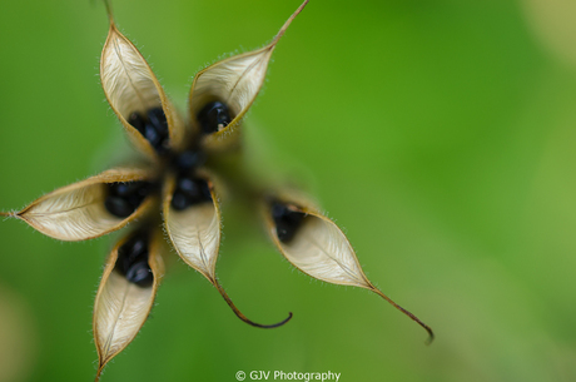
<question>Work out how far the curled tendril at pixel column 243, row 316 is from the camera's viewpoint. I need it in meters. Reply in plain English.</question>
<answer>About 0.078 m from the camera.</answer>
<question>please estimate depth for the dried seed pod at pixel column 318, row 247
I need it in meters. Reply in plain English.</question>
<answer>0.087 m from the camera.</answer>
<question>From the viewpoint of this shot, is the surface at column 194, row 308 under 0.08 m away? Return a boolean.</question>
<answer>False</answer>
<question>Which of the surface at column 159, row 130 and the surface at column 322, row 1 is at the greater distance from the camera? Reply in plain English.</question>
<answer>The surface at column 322, row 1 is further away.</answer>
<question>Tell me the distance from the viewpoint to the surface at column 25, row 243. I need it in meters. Reply in plain English.</question>
<answer>Maybe 0.105 m.</answer>
